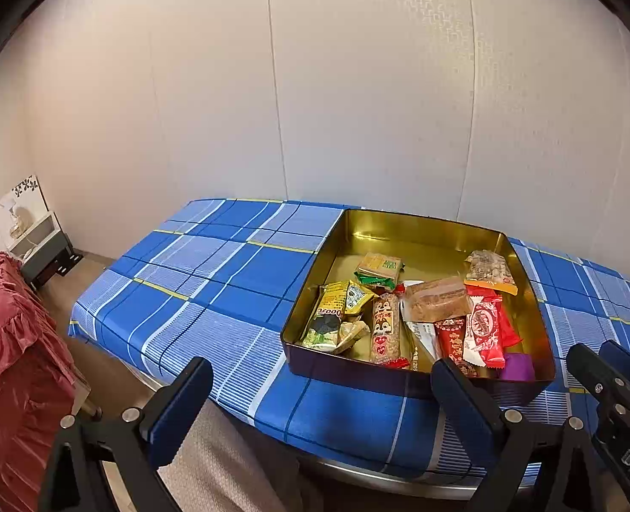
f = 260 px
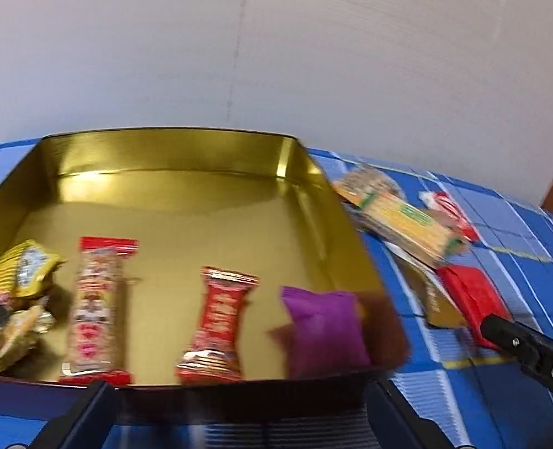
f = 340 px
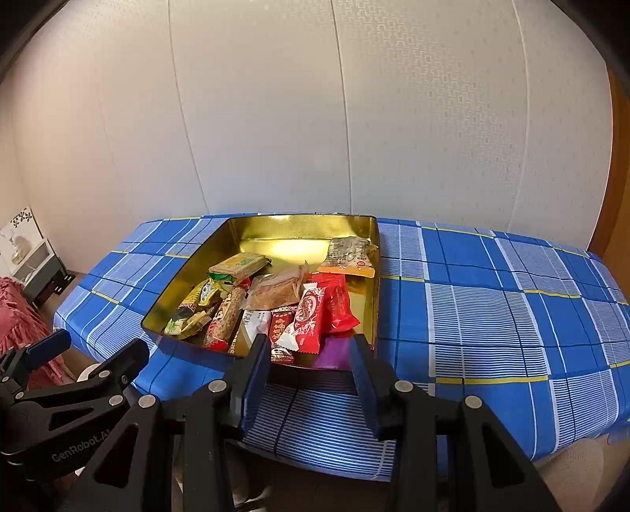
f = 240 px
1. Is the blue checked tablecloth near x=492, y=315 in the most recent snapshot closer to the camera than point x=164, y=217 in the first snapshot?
Yes
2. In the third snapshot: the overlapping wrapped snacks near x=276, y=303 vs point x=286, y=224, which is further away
Point x=286, y=224
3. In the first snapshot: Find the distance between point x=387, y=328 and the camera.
Approx. 25 centimetres
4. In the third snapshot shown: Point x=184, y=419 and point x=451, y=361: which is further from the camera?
Point x=451, y=361
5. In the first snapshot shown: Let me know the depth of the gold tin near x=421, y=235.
Approx. 41 centimetres
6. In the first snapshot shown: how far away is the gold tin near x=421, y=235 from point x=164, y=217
Approx. 84 centimetres
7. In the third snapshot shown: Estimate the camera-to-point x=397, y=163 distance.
Approx. 43 centimetres
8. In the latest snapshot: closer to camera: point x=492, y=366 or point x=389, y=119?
Point x=492, y=366
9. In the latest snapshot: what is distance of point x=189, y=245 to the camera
Approx. 49 centimetres
